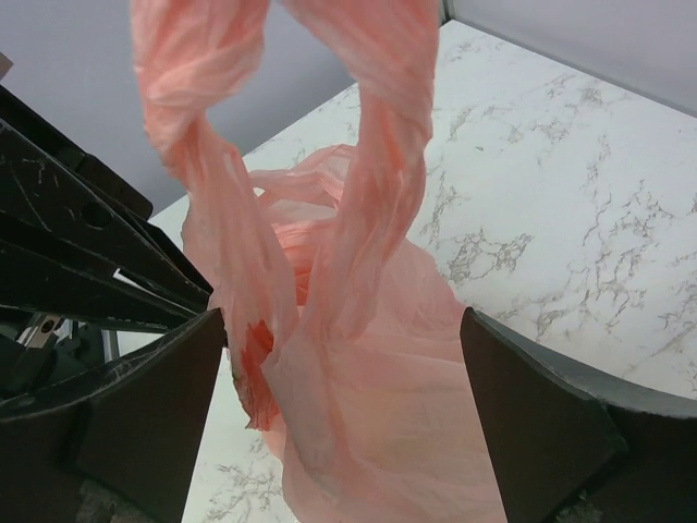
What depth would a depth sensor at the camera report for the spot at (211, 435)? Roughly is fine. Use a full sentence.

The spot at (211, 435) lies at roughly 0.44 m from the camera.

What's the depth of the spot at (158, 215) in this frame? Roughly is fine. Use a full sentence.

The distance from the camera to the spot at (158, 215) comes out to 0.71 m.

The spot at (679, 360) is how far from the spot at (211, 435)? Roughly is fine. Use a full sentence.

The distance from the spot at (211, 435) to the spot at (679, 360) is 0.42 m.

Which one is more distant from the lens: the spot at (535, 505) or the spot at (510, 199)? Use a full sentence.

In this photo, of the spot at (535, 505) and the spot at (510, 199), the more distant one is the spot at (510, 199).

